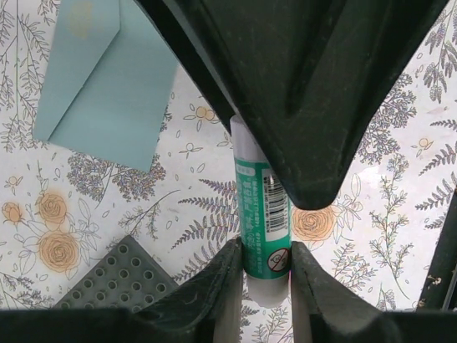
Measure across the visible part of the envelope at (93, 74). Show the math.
Real size ≈ 10.9 cm
Edges: (49, 64), (169, 92)
Size in pixels = √((169 − 49)² + (92 − 64)²) = 123 px
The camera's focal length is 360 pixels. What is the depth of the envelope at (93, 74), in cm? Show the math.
Distance = focal length × real size ÷ size in pixels = 360 × 10.9 ÷ 123 = 31.9 cm
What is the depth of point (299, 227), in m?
0.322
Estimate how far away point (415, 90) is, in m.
0.303
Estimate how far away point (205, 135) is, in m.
0.315
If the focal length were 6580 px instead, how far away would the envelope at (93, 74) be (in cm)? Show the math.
Distance = focal length × real size ÷ size in pixels = 6580 × 10.9 ÷ 123 = 583.1 cm
